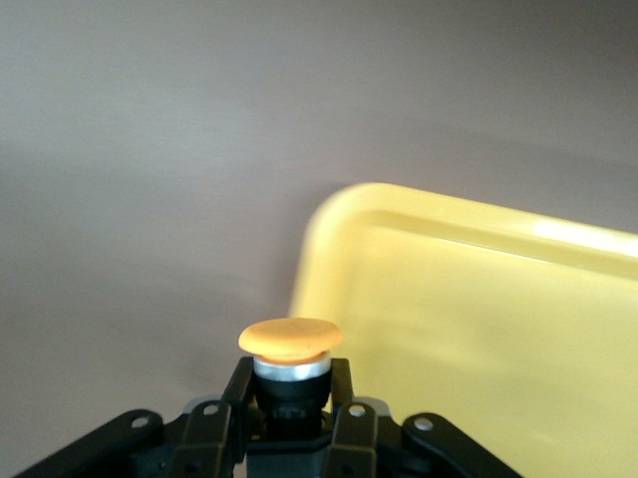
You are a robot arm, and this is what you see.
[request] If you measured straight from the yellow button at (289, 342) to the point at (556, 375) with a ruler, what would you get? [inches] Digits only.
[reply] 7.4
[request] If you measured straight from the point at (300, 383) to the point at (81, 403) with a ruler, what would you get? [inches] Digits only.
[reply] 8.1
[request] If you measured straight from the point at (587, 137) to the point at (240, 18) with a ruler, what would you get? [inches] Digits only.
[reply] 8.7
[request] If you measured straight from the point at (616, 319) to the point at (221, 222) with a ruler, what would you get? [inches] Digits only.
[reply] 9.8
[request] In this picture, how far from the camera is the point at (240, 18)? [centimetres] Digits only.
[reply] 23.6
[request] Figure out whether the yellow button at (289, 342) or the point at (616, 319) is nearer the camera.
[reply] yellow button at (289, 342)
